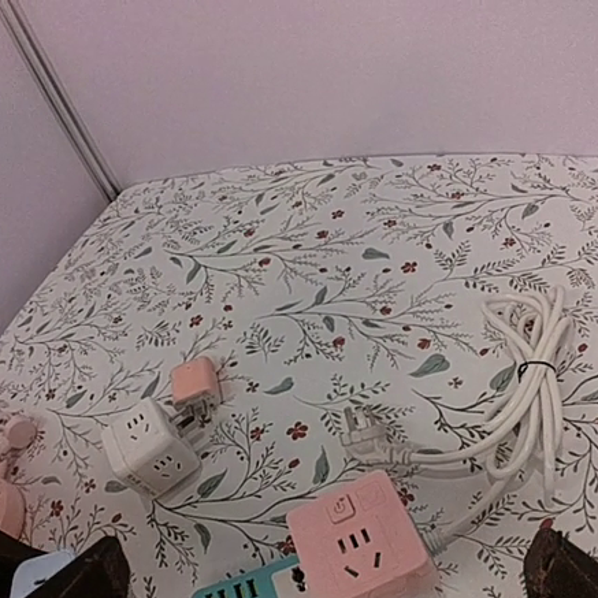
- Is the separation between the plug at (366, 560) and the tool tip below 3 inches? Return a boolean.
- False
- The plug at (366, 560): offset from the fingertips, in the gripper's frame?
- In the end effector's frame, the offset from the fingertips to the plug at (366, 560) is 0.8 inches to the right, 3.9 inches down and 3.0 inches forward.
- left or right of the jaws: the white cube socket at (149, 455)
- It's left for the white cube socket at (149, 455).
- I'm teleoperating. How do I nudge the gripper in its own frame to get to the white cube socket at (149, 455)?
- It's 5.1 inches to the left, 5.5 inches down and 7.8 inches forward in the gripper's frame.
